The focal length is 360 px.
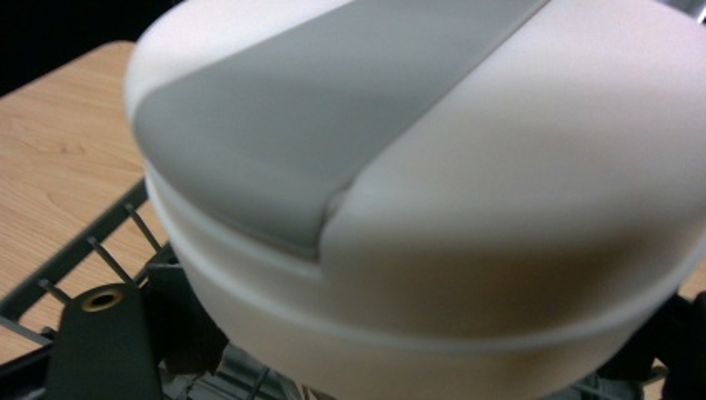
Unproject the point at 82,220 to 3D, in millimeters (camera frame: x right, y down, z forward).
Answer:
(-209, 16, 278)

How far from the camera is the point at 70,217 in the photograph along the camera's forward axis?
0.280 metres

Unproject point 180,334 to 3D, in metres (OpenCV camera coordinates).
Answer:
(-0.035, 0.028, 0.074)

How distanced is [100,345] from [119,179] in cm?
30.6

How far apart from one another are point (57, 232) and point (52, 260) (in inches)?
7.01

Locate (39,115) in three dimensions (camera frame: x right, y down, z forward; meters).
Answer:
(-0.329, -0.088, 0.377)

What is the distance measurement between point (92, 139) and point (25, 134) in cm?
7.1

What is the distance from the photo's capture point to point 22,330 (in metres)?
0.111

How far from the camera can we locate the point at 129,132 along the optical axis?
1.167 feet

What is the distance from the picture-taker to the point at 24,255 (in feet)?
0.841

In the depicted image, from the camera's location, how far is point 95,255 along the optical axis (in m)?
0.255

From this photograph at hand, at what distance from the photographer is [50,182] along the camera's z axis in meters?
0.308

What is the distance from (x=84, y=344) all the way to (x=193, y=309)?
0.066 ft

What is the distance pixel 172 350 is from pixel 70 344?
23 millimetres

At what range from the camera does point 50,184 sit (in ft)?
1.006

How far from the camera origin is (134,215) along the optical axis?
15.7cm

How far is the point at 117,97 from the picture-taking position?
401mm
